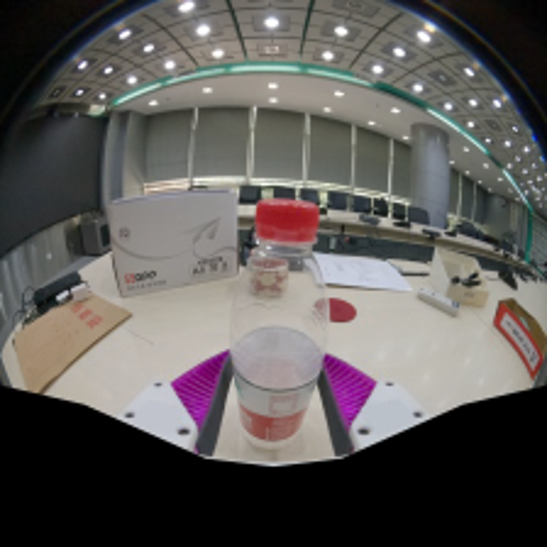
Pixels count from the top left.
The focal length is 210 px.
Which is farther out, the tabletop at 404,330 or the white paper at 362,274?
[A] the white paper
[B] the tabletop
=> A
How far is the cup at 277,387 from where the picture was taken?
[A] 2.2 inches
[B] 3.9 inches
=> B
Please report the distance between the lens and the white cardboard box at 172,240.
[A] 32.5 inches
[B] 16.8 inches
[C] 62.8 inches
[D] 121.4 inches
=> B
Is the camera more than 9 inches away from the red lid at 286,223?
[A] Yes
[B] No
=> B
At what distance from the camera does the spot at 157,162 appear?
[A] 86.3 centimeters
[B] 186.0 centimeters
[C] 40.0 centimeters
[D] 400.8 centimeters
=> D
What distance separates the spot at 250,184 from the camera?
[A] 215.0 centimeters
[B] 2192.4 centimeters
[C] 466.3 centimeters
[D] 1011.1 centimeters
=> C
